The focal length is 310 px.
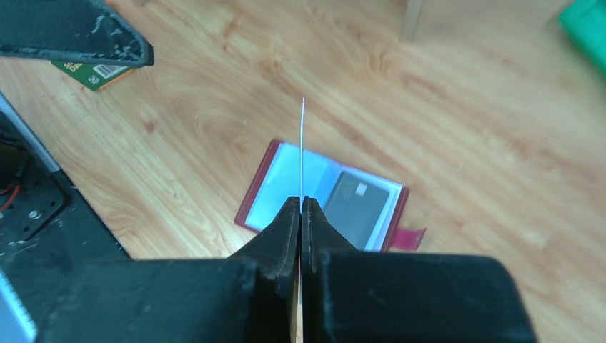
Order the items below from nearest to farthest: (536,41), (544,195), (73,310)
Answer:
(73,310)
(544,195)
(536,41)

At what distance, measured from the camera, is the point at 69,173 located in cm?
38.3

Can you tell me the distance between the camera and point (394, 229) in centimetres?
30.0

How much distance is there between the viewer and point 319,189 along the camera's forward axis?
31.9 centimetres

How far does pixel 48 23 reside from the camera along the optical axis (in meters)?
0.115

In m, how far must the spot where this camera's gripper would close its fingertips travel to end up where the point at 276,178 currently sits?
0.182

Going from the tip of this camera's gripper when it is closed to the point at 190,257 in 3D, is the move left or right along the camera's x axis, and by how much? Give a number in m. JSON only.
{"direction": "left", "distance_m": 0.112}

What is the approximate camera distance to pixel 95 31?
0.121m

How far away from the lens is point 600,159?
29.5 cm

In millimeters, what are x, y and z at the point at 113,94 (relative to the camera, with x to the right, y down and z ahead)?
(-250, -101, 409)

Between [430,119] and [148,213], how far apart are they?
333mm

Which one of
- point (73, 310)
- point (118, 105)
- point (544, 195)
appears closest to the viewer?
point (73, 310)

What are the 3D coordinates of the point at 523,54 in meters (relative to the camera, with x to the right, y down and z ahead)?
(0.249, -0.128, 0.338)

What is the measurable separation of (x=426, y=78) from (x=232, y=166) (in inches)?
9.56

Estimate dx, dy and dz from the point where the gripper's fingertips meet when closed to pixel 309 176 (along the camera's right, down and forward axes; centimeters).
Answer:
(1.6, -1.1, 17.6)

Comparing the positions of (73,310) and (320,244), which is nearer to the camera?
(73,310)

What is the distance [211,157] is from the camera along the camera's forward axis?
0.360 meters

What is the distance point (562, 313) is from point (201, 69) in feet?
1.508

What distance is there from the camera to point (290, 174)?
329mm

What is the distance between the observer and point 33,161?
38.4 centimetres

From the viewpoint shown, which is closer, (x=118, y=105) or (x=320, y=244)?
(x=320, y=244)

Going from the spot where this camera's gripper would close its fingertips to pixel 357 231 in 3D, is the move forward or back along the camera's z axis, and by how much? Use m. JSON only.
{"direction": "forward", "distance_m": 0.152}

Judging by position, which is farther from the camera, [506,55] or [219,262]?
[506,55]

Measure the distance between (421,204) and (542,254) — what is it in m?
0.113

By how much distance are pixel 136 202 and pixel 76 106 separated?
178 millimetres

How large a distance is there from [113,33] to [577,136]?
39.9cm

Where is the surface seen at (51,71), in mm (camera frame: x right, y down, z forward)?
(-358, -143, 438)
